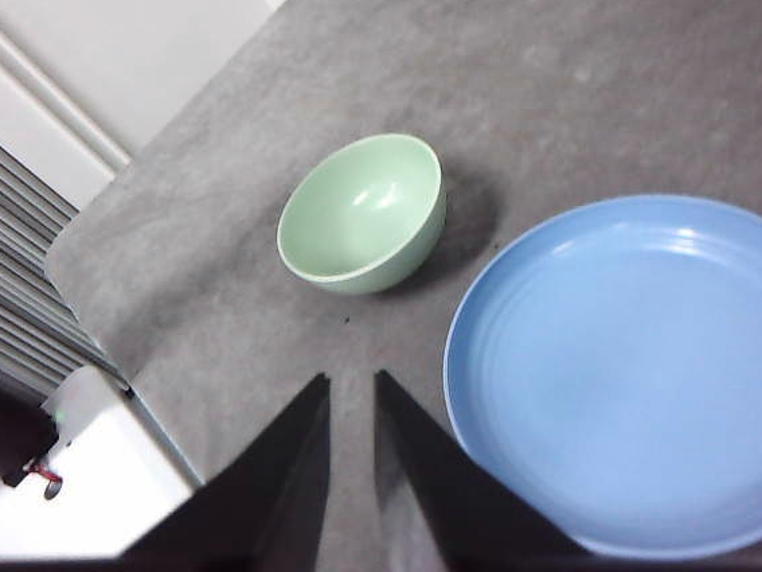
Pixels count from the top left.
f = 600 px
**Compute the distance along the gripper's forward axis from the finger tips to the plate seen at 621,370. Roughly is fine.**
Around 18 centimetres to go.

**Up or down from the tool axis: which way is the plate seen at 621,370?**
Move the gripper down.

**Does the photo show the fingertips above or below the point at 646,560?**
In the photo, the fingertips are above the point at 646,560.

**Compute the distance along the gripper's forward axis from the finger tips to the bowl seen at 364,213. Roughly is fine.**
Around 38 centimetres to go.

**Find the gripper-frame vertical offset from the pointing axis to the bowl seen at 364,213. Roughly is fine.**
Go 9 centimetres down.

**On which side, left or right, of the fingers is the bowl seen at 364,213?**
Right, judging by the image.

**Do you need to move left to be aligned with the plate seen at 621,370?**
Nope

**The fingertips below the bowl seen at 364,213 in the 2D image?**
Yep.

